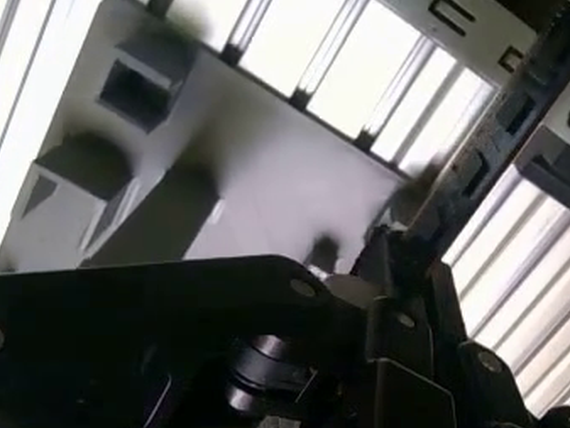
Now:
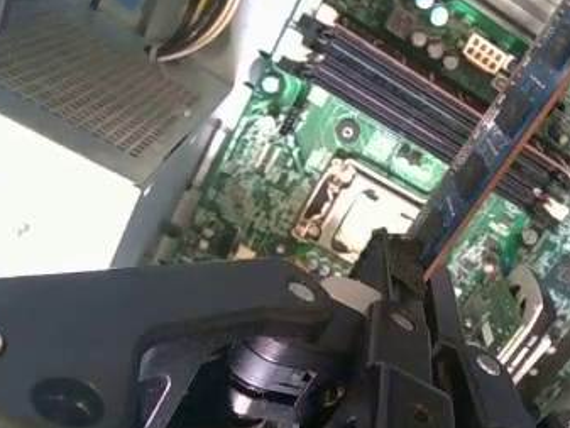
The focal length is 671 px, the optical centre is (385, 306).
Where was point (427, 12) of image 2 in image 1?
out of view
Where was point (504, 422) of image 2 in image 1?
on the gripper
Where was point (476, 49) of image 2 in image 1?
out of view
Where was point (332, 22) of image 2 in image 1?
out of view
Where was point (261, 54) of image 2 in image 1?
out of view
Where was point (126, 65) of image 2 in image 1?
out of view
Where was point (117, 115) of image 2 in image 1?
out of view
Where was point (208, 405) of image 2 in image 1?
on the gripper
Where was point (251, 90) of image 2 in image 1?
out of view
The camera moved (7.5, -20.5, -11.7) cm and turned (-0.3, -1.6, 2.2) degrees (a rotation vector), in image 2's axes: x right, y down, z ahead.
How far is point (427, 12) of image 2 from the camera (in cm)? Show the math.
Match in image 1: out of view, so can't triangulate
Depth ≈ 30.9 cm
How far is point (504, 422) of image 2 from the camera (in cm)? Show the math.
Match in image 1: it moves with the camera, so can't triangulate
Depth ≈ 11.0 cm
